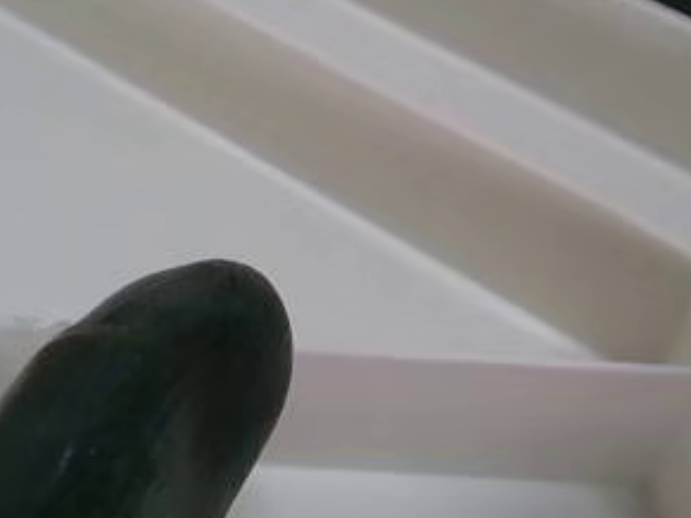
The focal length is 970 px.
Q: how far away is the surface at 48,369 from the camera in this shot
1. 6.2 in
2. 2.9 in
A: 2. 2.9 in
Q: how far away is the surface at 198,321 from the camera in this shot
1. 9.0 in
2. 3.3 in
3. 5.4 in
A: 2. 3.3 in
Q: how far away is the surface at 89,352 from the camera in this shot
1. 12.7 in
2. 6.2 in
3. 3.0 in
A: 3. 3.0 in
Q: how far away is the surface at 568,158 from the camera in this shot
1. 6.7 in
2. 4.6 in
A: 1. 6.7 in
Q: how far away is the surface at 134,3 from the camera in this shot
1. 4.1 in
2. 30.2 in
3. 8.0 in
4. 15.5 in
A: 3. 8.0 in
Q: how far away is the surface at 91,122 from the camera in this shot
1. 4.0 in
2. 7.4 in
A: 2. 7.4 in
